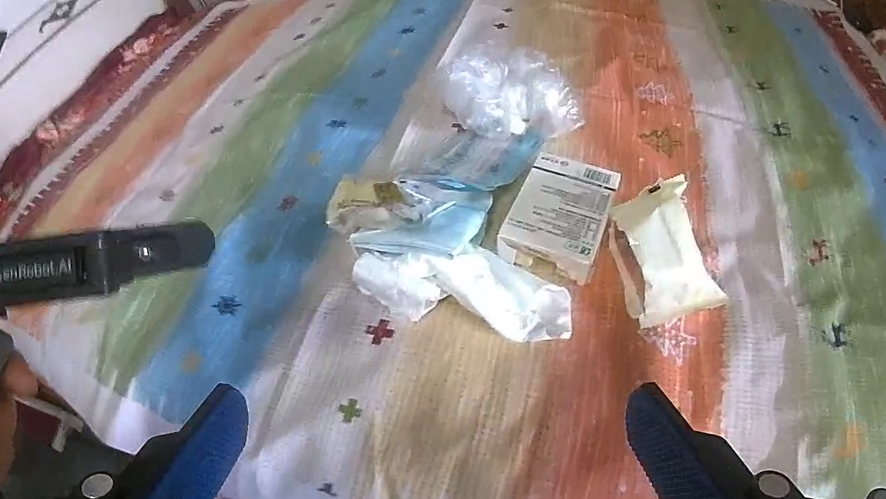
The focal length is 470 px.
[request] Which way should the wrist camera pan, right or left, to bring the cream foil sachet seen at (667, 265) to the middle of the image?
[reply] right
[request] If you edit the photo so the cream foil sachet seen at (667, 265) and the crumpled white tissue wad trade places, would the cream foil sachet seen at (667, 265) then be on the left or right of the crumpled white tissue wad?
[reply] left
